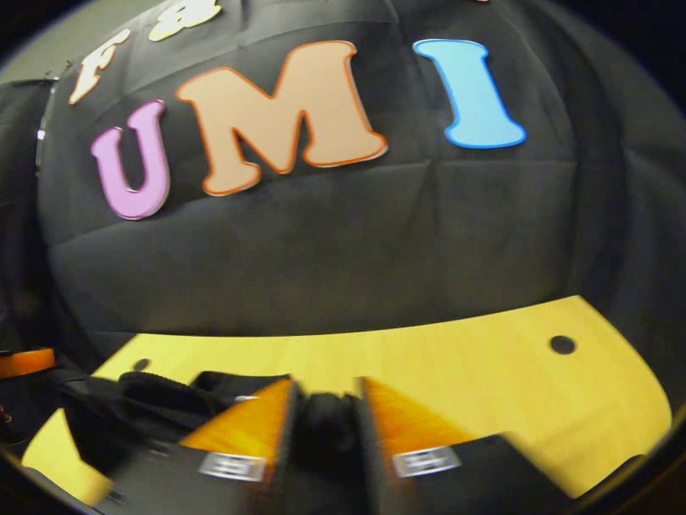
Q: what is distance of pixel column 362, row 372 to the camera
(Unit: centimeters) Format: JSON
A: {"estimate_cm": 40.6}
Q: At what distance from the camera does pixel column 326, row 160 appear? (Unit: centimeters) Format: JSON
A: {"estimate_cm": 47.0}
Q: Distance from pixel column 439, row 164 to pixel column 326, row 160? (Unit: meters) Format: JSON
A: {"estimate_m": 0.199}
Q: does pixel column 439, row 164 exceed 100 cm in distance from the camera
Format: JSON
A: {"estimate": false}
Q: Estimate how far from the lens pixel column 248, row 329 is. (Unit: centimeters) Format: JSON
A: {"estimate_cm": 59.1}
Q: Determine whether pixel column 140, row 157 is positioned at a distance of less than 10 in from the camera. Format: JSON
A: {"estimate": false}
